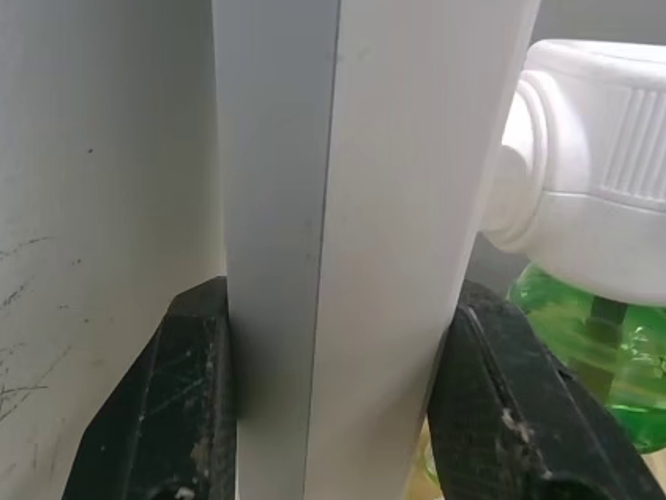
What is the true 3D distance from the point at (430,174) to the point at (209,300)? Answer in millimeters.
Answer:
35
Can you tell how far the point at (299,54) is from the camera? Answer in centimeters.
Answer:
5.9
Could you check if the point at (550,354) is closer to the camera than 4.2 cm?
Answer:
no
